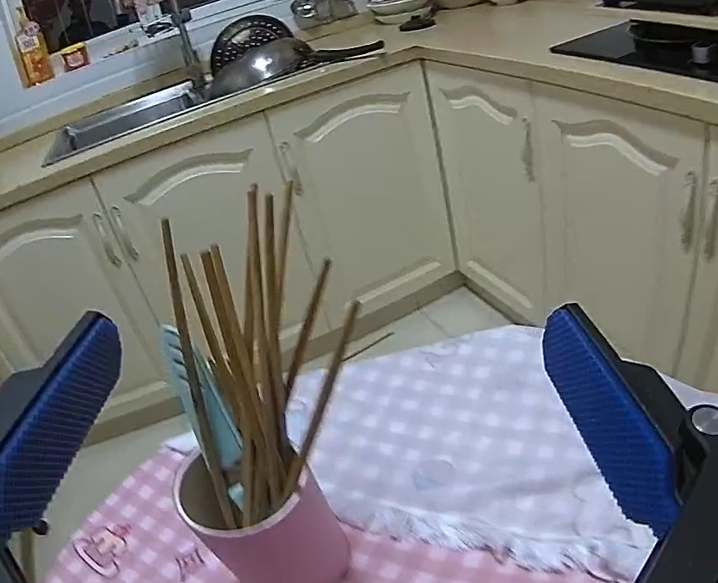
How far off is the point at column 381, row 321 from the point at column 415, row 574, in centimetres? A rough figure will do. Tell me briefly.
Answer: Close to 129 cm.
Distance of the point at column 232, row 46 from the lens, in centimetres? A rough figure will do. Tell me briefly.
Answer: About 135 cm from the camera.
Which has the larger depth value, the point at column 204, row 110 or the point at column 499, row 280? Tell me briefly.
Answer: Looks like the point at column 499, row 280.
Give me the depth of the point at column 15, row 275. (in centimetres) A rough figure will do. Tell me briefly.
Answer: Somewhere near 109 cm.
